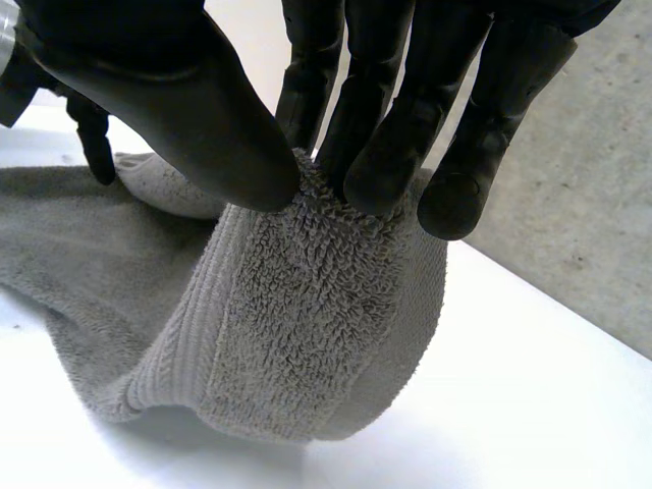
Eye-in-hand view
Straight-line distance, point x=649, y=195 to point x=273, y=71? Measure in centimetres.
The distance is about 81 centimetres.
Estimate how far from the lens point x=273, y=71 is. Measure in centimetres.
100 centimetres, roughly.
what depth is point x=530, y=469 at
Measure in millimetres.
358 millimetres or so.
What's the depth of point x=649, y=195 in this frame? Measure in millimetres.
554 millimetres or so.
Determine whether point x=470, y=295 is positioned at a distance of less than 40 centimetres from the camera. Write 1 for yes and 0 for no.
0
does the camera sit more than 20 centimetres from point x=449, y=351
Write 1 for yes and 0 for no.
1
